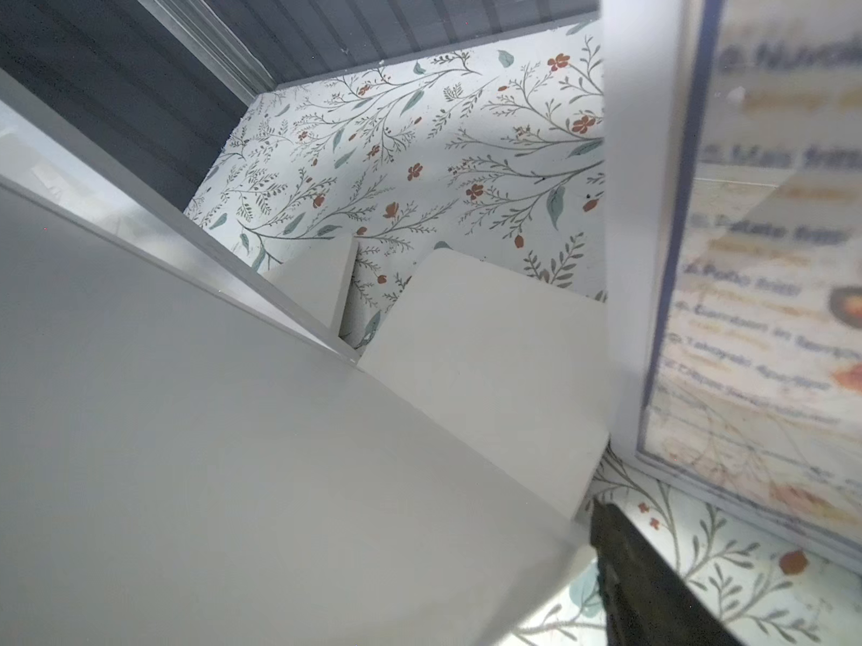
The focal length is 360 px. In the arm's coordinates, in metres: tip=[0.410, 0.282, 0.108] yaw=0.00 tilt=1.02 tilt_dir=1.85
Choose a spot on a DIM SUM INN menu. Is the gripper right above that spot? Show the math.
DIM SUM INN menu: pixel (832, 409)
Where the gripper would land: (566, 526)
Gap right in the image ≈ 0.083 m
Gap up in the image ≈ 0.023 m
Image right, in the arm's axes = (cos(yaw), sin(yaw)) = (cos(0.00), sin(0.00)) = (1.000, 0.000)
Image up, in the arm's axes = (-sin(yaw), cos(yaw)) = (0.000, 1.000)
Move = gap right · image right + gap up · image up = 0.083 · (1.000, 0.000) + 0.023 · (0.000, 1.000) = (0.083, 0.023) m
New position = tip + move = (0.410, 0.282) + (0.083, 0.023) = (0.493, 0.305) m
Distance to move = √(0.083² + 0.023²) = 0.086 m
Lined up (within 0.02 m)? 0.086 ≥ 0.02, so no
